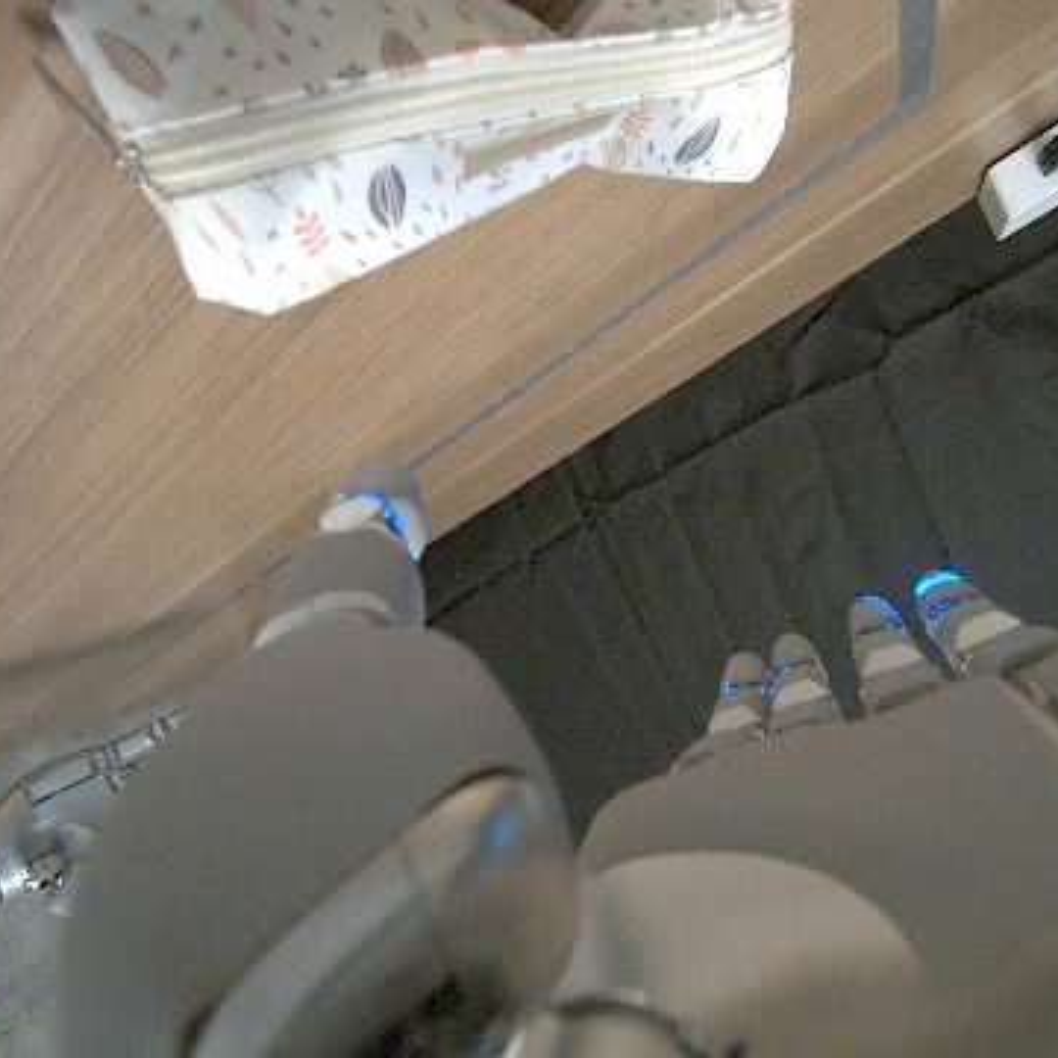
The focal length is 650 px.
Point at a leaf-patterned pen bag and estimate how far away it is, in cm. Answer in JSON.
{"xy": [330, 127], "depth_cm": 14.3}
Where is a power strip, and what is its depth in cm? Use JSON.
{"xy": [1021, 192], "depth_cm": 52.8}
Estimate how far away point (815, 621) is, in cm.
83.3
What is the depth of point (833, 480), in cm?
76.3
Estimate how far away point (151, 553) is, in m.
0.442
